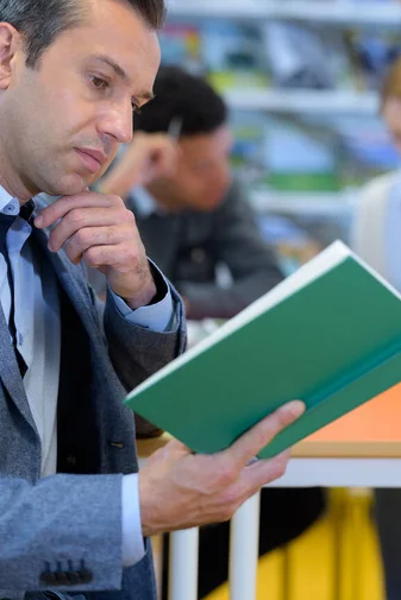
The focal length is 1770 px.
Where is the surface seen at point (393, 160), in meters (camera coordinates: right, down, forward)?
(0.80, -0.58, 7.34)

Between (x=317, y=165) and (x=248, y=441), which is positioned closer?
(x=248, y=441)

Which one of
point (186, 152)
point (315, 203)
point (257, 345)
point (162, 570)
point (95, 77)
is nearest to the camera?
point (257, 345)

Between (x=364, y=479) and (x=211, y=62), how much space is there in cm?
503

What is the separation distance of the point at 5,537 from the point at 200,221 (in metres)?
3.65

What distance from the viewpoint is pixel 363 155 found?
7337mm

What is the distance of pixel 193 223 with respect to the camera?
17.0ft

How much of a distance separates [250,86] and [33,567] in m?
5.70

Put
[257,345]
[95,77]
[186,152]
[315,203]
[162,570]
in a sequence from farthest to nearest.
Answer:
[315,203]
[186,152]
[162,570]
[95,77]
[257,345]

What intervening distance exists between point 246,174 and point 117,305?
16.5ft

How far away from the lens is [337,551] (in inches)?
187

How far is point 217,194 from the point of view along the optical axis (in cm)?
515

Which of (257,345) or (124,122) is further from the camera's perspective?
(124,122)

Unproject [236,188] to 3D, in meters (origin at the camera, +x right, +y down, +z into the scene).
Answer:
(0.11, -0.34, 5.36)

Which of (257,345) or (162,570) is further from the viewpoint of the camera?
(162,570)

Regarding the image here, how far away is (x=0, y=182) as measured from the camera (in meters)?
2.07

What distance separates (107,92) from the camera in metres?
2.04

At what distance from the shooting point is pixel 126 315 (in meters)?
2.17

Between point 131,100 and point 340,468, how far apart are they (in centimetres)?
55

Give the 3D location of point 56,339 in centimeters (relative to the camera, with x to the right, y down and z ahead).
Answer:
(-18, 5, 215)

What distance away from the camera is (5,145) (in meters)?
2.02

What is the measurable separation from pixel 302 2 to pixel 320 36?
0.27 meters

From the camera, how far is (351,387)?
161 centimetres
